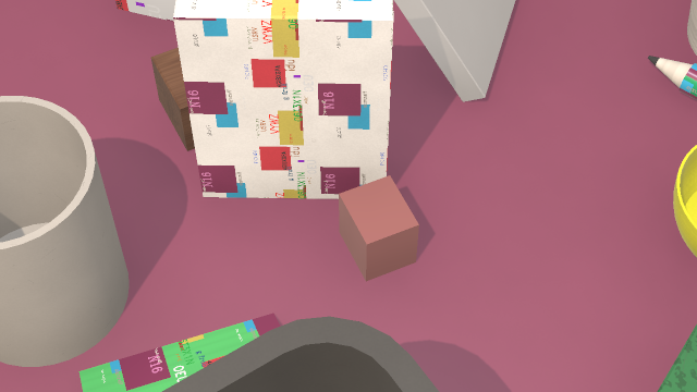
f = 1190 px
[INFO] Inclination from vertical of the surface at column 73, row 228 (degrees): 0
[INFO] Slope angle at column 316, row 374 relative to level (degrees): 90
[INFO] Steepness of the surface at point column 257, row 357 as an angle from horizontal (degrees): 0
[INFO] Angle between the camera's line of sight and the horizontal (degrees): 54
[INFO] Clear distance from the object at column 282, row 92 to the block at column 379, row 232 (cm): 0.7
